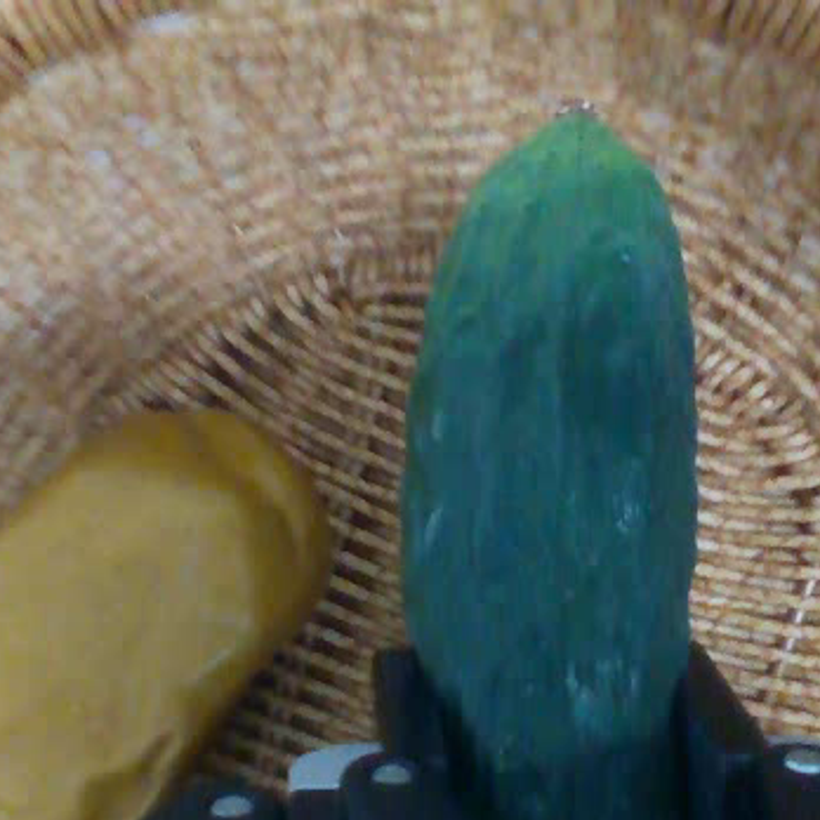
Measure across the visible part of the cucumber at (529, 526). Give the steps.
Actual size ≈ 3.5 cm
Edge pixels: (404, 526), (696, 526)
Size in pixels = 696 - 404 = 292 px
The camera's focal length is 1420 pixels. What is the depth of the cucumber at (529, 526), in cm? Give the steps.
Depth = focal length * actual size / size in pixels = 1420 * 3.5 / 292 = 17.0 cm
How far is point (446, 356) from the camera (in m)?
0.173
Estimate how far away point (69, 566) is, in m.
0.240
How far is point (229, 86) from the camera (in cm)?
25.2
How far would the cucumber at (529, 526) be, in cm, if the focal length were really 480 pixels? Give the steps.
Depth = focal length * actual size / size in pixels = 480 * 3.5 / 292 = 5.8 cm
